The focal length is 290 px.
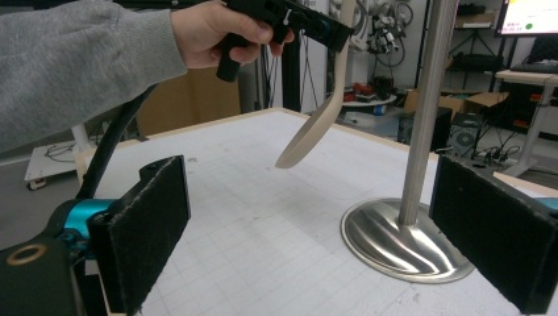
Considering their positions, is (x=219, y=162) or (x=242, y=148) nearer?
(x=219, y=162)

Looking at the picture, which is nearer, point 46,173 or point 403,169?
point 403,169

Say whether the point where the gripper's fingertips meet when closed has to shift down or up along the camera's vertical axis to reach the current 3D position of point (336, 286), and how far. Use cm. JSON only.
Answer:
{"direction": "down", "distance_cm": 11.6}

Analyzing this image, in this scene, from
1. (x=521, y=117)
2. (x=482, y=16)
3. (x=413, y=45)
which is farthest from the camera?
(x=413, y=45)

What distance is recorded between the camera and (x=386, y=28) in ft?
10.29

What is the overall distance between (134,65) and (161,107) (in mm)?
1864

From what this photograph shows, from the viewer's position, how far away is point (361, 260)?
0.979 feet

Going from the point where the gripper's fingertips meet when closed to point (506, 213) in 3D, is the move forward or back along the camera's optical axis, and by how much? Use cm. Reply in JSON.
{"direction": "back", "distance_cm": 4.7}

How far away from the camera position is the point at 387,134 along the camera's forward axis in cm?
250.0

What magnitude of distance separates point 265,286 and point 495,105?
8.743ft

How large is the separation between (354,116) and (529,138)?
1535mm

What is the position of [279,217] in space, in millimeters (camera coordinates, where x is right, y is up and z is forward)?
(1, -79, 372)

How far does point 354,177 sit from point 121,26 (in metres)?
0.37

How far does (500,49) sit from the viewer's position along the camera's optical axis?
8.216 ft

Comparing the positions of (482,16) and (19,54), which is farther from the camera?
(482,16)

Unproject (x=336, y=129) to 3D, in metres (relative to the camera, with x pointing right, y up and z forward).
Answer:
(0.135, 0.066, 0.680)

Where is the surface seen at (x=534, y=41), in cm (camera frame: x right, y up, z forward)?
(215.3, 97.6, 239.6)

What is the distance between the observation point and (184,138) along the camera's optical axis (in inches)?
26.15

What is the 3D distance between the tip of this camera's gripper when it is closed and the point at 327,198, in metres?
0.31

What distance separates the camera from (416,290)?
0.26 m

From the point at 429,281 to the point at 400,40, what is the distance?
142.30 inches

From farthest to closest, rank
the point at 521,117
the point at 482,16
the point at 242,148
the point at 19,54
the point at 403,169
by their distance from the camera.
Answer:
the point at 482,16 → the point at 521,117 → the point at 242,148 → the point at 403,169 → the point at 19,54

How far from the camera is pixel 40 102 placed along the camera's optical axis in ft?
0.87

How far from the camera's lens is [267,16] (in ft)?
0.87

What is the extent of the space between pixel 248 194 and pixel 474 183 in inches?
14.64

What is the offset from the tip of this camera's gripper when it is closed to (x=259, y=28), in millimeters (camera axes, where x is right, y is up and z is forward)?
(-27, 128, 157)

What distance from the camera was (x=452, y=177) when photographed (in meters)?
0.08
